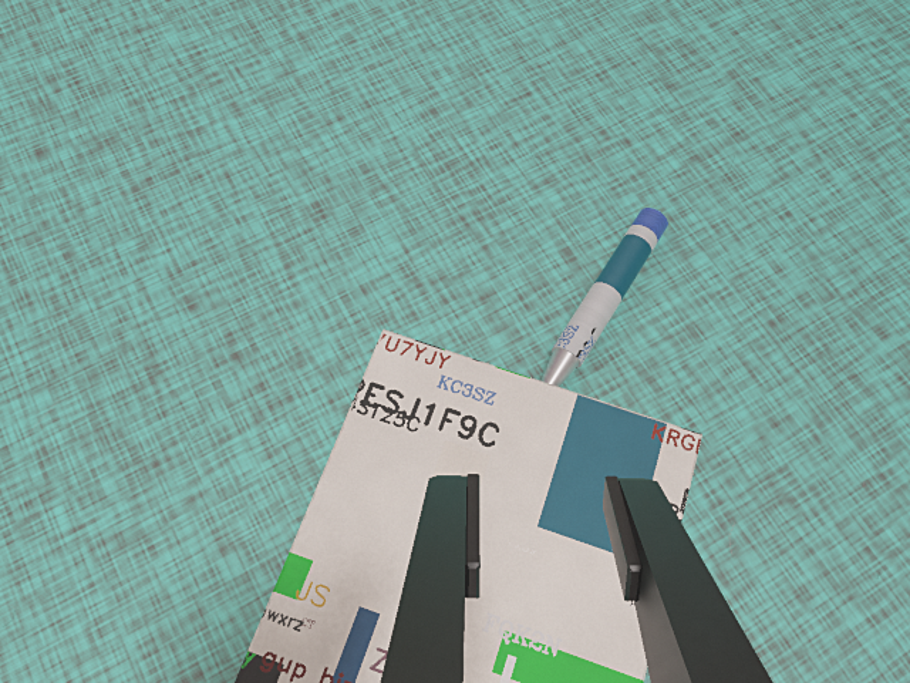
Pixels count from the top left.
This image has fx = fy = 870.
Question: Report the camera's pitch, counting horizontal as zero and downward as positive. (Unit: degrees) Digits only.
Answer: 66

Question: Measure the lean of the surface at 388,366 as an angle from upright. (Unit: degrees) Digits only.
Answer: 90

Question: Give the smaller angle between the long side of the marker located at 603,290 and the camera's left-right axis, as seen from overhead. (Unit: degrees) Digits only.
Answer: 58

